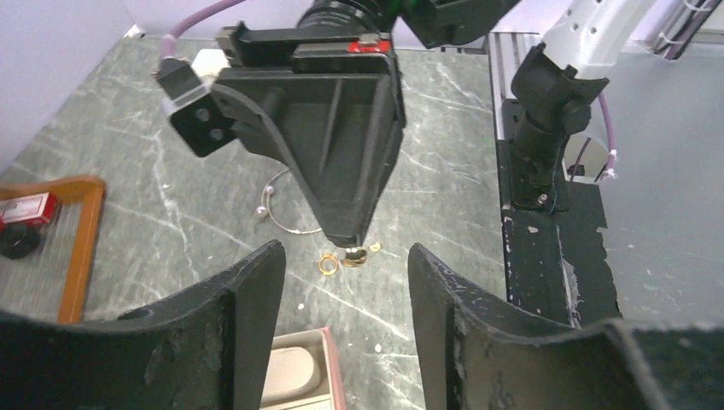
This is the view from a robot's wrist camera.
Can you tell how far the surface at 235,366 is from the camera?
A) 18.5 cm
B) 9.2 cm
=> B
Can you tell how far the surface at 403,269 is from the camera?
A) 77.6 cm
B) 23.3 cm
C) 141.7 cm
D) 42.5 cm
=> D
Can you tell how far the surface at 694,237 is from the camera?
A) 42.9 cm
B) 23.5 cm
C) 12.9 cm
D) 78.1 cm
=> A
